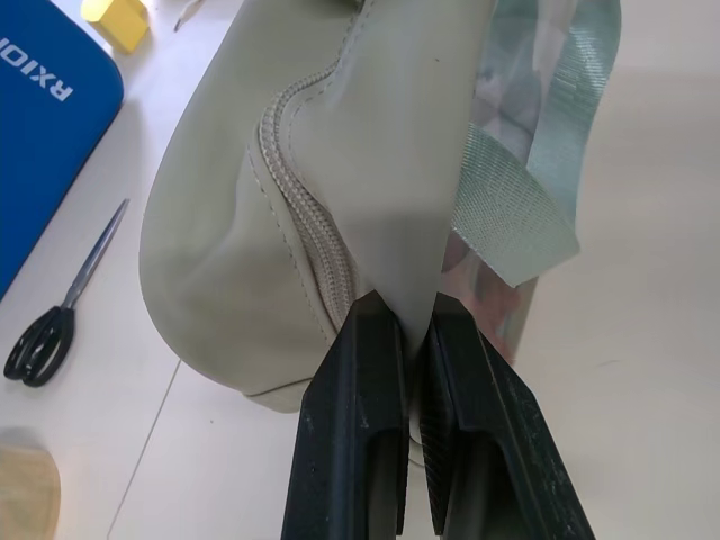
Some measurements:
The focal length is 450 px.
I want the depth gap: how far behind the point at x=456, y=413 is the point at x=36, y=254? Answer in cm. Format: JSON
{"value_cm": 36.1}
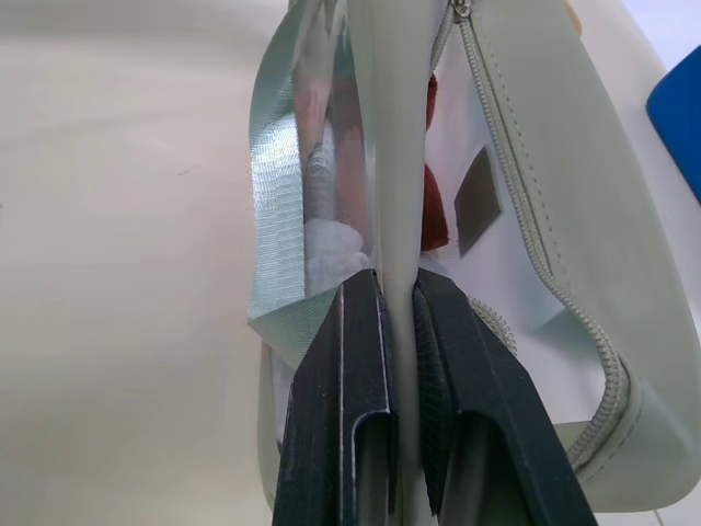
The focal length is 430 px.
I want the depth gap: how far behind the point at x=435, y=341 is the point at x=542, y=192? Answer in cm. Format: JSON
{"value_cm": 3.5}
